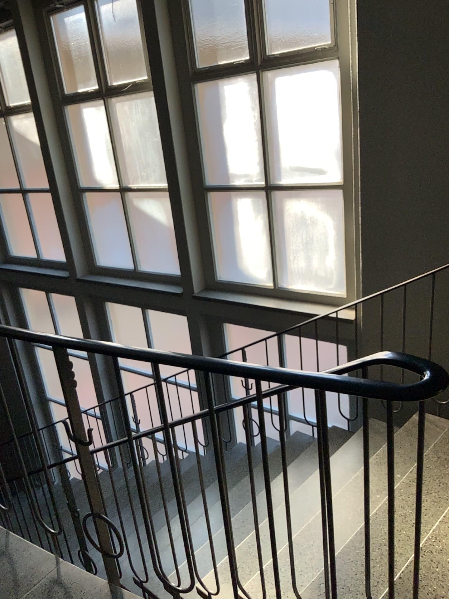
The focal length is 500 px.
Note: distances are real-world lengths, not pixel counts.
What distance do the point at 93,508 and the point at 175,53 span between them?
11.3ft

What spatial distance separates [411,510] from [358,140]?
2.14 metres

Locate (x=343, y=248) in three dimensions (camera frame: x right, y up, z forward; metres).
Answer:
(0.86, 0.36, 3.64)

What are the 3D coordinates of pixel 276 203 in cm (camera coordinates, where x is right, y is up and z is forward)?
(39, 73, 390)

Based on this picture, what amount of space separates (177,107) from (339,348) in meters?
2.29

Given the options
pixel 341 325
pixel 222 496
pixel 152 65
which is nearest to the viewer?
pixel 222 496

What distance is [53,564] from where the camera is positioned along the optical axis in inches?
72.2

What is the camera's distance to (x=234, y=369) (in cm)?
129

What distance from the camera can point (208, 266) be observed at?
444 centimetres

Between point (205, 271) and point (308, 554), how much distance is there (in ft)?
9.06

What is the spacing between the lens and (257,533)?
5.13ft

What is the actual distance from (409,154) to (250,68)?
1.37 meters

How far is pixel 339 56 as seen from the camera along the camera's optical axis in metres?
3.18

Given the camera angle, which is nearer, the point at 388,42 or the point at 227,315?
the point at 388,42

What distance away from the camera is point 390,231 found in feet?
10.4

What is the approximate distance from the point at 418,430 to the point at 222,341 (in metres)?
3.36

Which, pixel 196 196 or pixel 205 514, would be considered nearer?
pixel 205 514

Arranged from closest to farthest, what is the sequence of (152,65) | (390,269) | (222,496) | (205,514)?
(222,496), (205,514), (390,269), (152,65)

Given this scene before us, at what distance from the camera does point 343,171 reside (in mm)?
3424

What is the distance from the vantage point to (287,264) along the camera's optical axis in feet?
13.1

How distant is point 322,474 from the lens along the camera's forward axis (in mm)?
1134

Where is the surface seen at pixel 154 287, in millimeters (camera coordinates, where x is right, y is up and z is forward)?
(-676, 95, 4785)

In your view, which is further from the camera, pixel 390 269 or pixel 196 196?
pixel 196 196
